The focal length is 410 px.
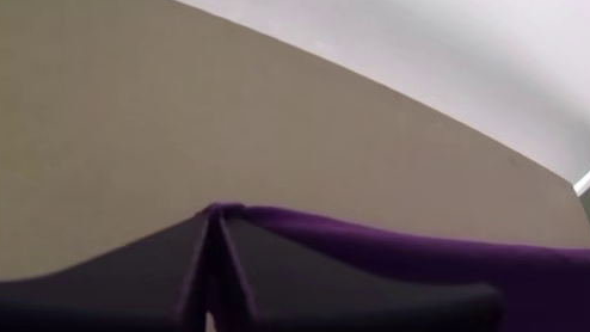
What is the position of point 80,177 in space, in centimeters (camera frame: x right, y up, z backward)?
(-15.8, -1.1, -27.8)

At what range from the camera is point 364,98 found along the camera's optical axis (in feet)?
1.810

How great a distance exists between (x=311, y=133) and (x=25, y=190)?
293mm

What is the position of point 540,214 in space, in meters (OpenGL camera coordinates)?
(0.440, -0.096, -0.636)

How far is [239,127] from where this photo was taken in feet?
1.306

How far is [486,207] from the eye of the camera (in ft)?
1.793

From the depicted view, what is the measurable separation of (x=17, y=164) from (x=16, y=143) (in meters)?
0.019

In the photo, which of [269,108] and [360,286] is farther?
[269,108]

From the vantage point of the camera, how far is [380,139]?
508 millimetres

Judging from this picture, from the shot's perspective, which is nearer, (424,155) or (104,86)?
(104,86)

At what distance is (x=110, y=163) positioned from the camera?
0.982ft

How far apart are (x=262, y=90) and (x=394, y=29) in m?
0.265

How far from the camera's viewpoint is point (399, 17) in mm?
575

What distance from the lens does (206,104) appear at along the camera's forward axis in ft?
1.293

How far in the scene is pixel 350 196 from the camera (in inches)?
16.39

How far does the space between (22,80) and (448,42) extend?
59.7cm

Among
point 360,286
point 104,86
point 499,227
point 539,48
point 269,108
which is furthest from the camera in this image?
point 539,48

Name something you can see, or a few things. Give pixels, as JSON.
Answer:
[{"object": "shirt", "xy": [409, 247]}]
